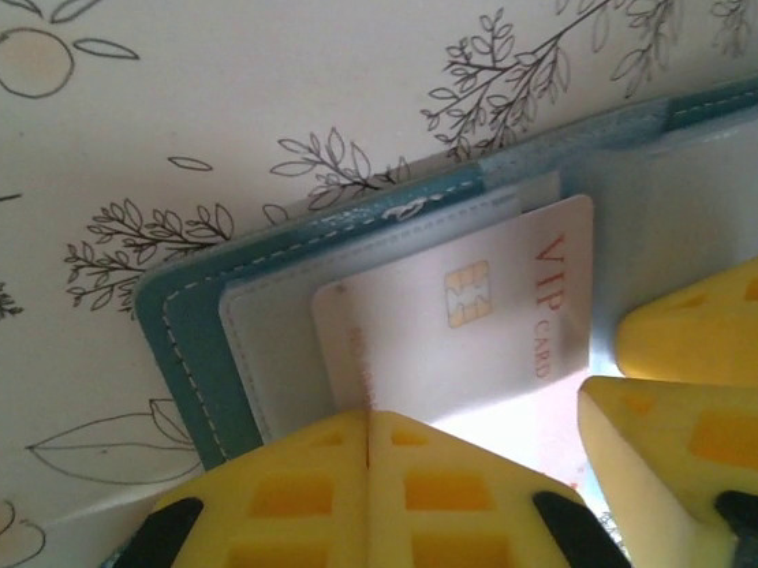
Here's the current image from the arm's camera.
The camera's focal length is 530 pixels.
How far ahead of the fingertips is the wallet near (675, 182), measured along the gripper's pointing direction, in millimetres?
The wallet near (675, 182): 27 millimetres.

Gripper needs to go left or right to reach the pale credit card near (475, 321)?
Looks like right.

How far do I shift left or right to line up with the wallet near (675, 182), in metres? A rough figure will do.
Best guess: 0.06 metres to the right.

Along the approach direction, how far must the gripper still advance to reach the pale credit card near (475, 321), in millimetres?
That'd be 11 millimetres.

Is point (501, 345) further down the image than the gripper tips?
No.

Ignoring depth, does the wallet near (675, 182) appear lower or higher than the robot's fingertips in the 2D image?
The wallet near (675, 182) is higher in the 2D image.

